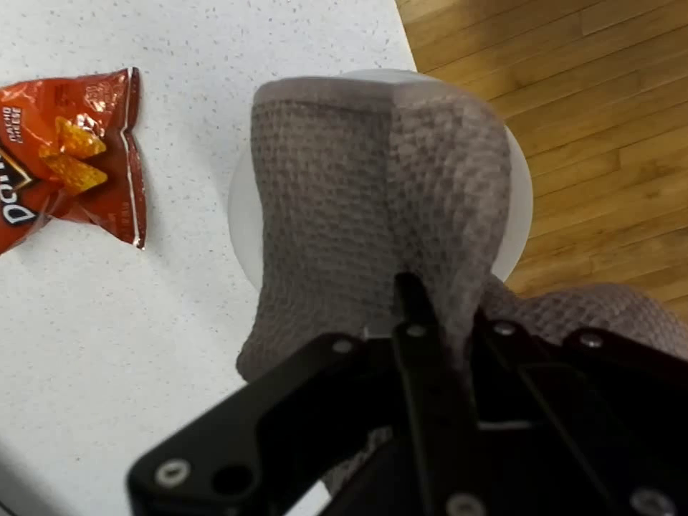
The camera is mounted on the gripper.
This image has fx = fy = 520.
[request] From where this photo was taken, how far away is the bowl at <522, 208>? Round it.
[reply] 13 in
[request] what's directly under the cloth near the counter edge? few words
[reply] A round white dish
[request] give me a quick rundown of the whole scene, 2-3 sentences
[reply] A black gripper is at a grey-brown textured towel that lies over a round white dish near the edge of a speckled white counter. A red bag of nacho cheese Doritos lies on the counter to the left. A wooden floor shows at the upper right.
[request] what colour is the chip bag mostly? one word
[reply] Red
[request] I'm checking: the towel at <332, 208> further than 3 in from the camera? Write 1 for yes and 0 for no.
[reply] 1
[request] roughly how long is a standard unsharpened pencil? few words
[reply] About 19 cm
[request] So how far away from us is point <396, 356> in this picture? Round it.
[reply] 4 in
